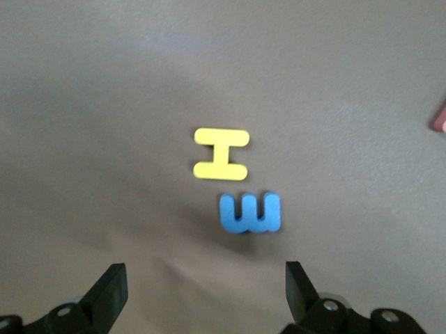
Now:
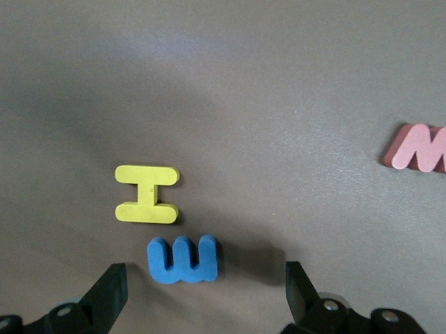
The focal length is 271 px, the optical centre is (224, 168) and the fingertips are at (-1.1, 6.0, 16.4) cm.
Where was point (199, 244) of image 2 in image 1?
[265, 200]
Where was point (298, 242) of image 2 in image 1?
[350, 200]
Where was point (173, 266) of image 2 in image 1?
[241, 218]
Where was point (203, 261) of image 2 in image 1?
[268, 214]
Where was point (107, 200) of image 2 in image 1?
[186, 160]
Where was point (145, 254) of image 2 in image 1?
[218, 206]
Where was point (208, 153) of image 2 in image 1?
[274, 119]
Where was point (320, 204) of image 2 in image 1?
[372, 165]
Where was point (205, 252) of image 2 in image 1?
[270, 206]
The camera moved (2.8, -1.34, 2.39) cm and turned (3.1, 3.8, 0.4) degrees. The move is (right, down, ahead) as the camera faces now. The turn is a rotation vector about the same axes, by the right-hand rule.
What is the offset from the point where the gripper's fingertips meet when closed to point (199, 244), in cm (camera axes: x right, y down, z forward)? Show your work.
In image 1: (265, 200)
Lens distortion: small
Corrected for the turn = (265, 200) rotated by (-3.1, -3.8, -0.4) degrees = (247, 214)
Shift in x = 247 - 199 = 48 px
Pixels from centre = 247 - 224 = 23 px
Depth = (focal length * move right - pixels from centre * move ahead) / shift = (271 * 2.8 - 23 * 2.39) / 48 = (758.8 - 54.97) / 48 = 703.83 / 48 = 14.7 cm
Right of the camera = (x - centre x) * depth / focal length = (199 - 224) * 14.7 / 271 = -1.4 cm
Down from the camera = (y - centre y) * depth / focal length = (244 - 168) * 14.7 / 271 = 4.1 cm
Offset = (right, down, depth) - fingertips = (-1.4, 4.1, 14.7) - (-1.1, 6.0, 16.4) = (-0.3, -1.9, -1.7) cm
Between the fingers? no
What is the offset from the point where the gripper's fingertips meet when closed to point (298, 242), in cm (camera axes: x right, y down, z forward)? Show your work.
In image 1: (350, 200)
Lens distortion: small
Corrected for the turn = (350, 200) rotated by (-3.1, -3.8, -0.4) degrees = (330, 213)
Shift in x = 330 - 298 = 32 px
Pixels from centre = 330 - 224 = 106 px
Depth = (focal length * move right - pixels from centre * move ahead) / shift = (271 * 2.8 - 106 * 2.39) / 32 = (758.8 - 253.34) / 32 = 505.46 / 32 = 15.8 cm
Right of the camera = (x - centre x) * depth / focal length = (298 - 224) * 15.8 / 271 = 4.3 cm
Down from the camera = (y - centre y) * depth / focal length = (242 - 168) * 15.8 / 271 = 4.3 cm
Offset = (right, down, depth) - fingertips = (4.3, 4.3, 15.8) - (-1.1, 6.0, 16.4) = (5.4, -1.7, -0.6) cm
Between the fingers? no
